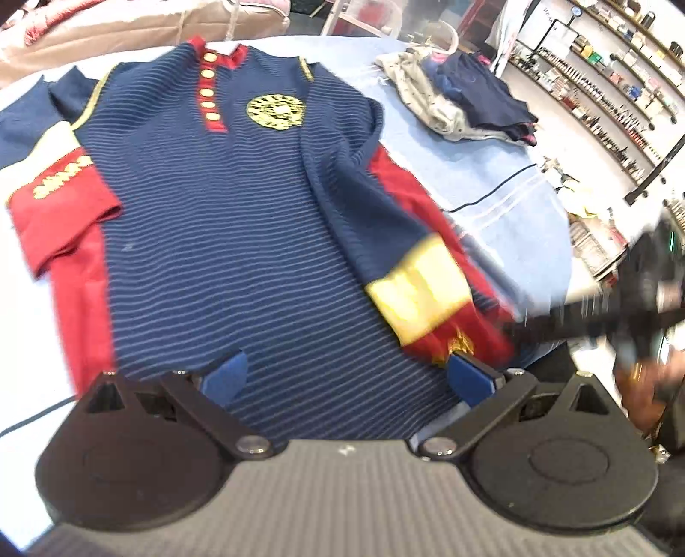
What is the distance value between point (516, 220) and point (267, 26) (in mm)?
1127

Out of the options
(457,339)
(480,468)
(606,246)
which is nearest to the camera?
(480,468)

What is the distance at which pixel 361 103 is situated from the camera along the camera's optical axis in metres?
0.345

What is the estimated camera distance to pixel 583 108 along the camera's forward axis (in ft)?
5.960

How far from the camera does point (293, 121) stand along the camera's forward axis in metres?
0.314

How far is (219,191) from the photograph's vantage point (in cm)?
22.9

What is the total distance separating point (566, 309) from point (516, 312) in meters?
0.116

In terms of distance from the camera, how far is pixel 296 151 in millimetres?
292

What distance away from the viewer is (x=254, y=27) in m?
0.847

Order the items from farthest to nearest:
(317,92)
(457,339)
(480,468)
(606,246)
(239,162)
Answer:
(606,246) → (317,92) → (239,162) → (457,339) → (480,468)

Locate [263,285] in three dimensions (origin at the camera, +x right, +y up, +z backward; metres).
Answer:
(-0.053, -0.007, -0.199)

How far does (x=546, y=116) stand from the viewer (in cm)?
208.1

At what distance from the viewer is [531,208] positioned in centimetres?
39.6

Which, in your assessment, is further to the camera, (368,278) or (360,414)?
(368,278)

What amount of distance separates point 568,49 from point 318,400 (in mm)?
3098

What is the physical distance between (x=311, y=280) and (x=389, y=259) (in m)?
0.064

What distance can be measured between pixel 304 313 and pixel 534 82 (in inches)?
117.49

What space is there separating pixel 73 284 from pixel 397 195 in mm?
271

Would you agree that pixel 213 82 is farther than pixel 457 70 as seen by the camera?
No

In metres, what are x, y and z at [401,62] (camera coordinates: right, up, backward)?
(0.095, 0.364, -0.454)

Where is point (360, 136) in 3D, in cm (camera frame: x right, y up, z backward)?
(1.6, 15.0, -32.3)

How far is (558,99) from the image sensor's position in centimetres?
194.4
